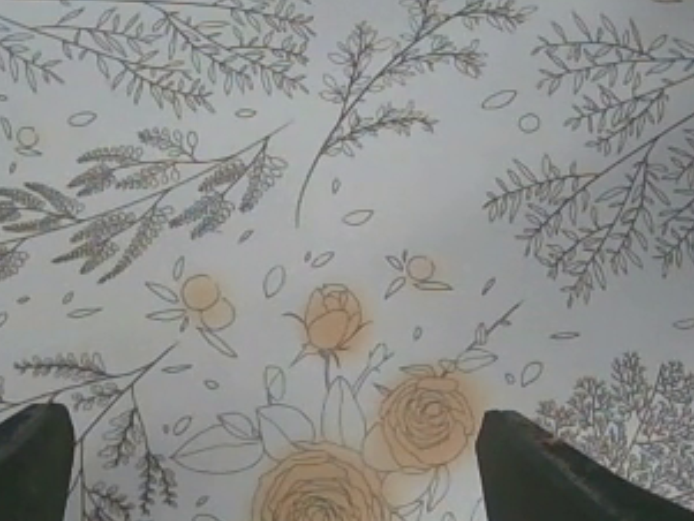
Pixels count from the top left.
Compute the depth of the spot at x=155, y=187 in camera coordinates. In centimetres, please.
around 26.1 cm
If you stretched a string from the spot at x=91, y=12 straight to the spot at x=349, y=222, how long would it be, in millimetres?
around 98 mm
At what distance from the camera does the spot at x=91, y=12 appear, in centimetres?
around 26.7 cm
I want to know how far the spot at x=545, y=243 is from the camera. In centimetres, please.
around 27.2 cm
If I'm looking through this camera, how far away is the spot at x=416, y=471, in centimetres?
around 25.7 cm
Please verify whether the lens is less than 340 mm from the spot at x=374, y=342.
yes
